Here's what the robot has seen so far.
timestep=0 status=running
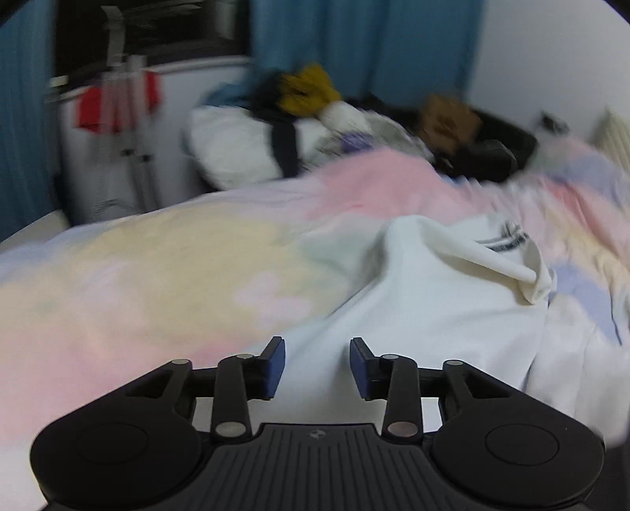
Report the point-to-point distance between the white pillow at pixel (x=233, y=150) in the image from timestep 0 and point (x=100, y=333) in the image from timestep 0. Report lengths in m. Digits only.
0.802

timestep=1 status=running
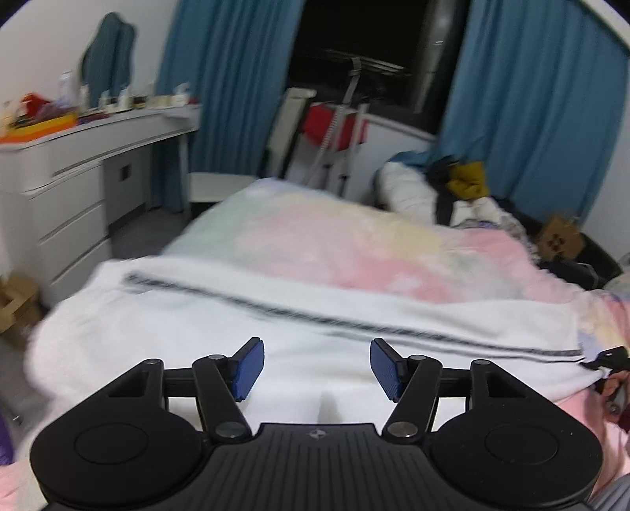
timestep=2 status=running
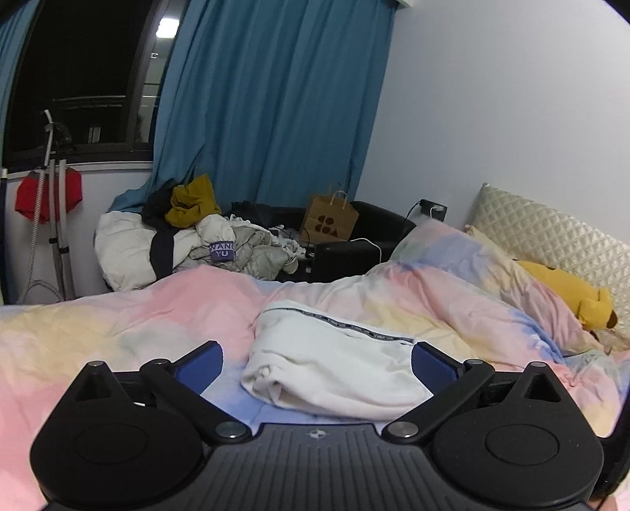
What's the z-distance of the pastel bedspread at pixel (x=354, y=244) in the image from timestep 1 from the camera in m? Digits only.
0.663

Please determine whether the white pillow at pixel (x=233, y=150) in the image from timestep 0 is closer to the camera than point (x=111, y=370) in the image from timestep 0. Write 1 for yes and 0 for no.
0

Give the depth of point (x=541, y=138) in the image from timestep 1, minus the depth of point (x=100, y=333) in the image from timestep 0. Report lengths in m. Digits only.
1.190

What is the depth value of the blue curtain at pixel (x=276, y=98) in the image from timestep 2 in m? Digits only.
1.629

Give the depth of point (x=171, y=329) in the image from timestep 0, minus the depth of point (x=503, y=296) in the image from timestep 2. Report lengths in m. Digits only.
-0.664

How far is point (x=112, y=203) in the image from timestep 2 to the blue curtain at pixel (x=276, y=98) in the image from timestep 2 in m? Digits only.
1.167

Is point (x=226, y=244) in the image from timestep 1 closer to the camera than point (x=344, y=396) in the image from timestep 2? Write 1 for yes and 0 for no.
0

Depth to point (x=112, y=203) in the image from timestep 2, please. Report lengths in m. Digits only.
1.264

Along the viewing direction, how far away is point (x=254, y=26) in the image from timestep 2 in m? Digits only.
1.274

